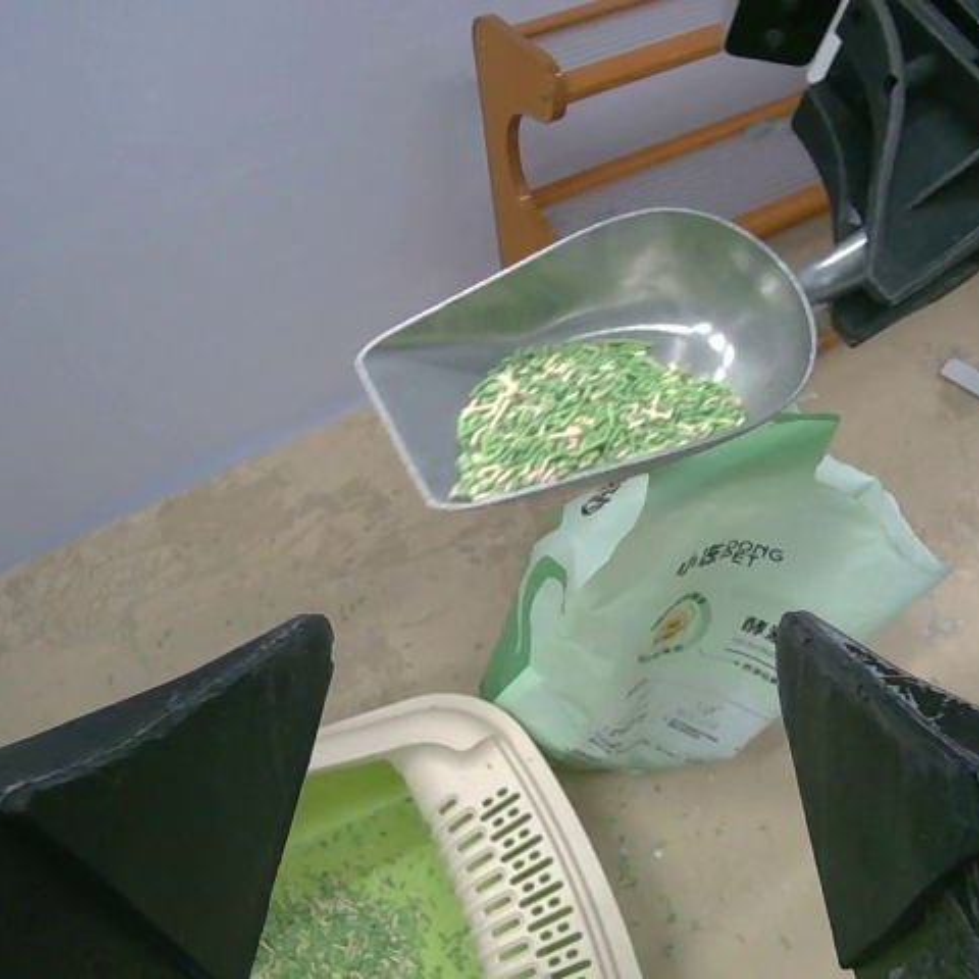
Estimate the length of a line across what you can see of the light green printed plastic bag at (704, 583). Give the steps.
Physical size ≈ 24.7 cm
Edge pixels: (531, 731), (845, 465)
Size in the image = √((845 − 531)² + (731 − 465)²) = 412 px
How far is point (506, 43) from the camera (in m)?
0.525
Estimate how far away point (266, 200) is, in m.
0.582
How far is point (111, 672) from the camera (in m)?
0.601
